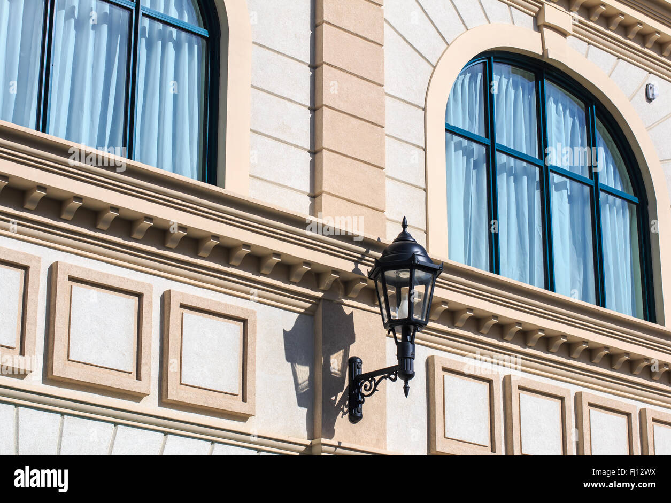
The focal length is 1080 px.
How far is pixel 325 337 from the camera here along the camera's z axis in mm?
9773

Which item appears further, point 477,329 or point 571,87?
point 571,87

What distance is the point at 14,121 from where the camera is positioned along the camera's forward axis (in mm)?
9131

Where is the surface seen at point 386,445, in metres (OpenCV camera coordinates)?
(0.46, 1.76, 9.82)

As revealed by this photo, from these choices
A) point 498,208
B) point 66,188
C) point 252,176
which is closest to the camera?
point 66,188

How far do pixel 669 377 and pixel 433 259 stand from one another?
377cm

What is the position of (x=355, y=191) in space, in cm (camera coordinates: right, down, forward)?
(19, -58, 1052)

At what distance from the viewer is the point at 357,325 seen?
1000 centimetres

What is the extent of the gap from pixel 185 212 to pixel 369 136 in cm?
254

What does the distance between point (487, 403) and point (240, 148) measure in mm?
3514

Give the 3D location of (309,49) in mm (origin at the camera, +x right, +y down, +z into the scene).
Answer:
(-266, -2053, 10992)

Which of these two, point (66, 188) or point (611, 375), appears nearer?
point (66, 188)

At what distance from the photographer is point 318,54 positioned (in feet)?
35.9

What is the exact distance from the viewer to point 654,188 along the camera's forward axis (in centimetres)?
1357

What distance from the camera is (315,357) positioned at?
9742mm

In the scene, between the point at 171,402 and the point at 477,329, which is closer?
the point at 171,402

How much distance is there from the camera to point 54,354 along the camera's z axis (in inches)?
322

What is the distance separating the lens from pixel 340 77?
35.8 ft

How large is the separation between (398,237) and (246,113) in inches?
74.7

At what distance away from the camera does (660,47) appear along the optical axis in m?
14.4

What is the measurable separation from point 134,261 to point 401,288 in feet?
7.47

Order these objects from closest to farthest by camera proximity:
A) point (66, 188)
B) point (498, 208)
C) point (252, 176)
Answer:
point (66, 188), point (252, 176), point (498, 208)

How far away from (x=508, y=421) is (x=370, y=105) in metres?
3.47
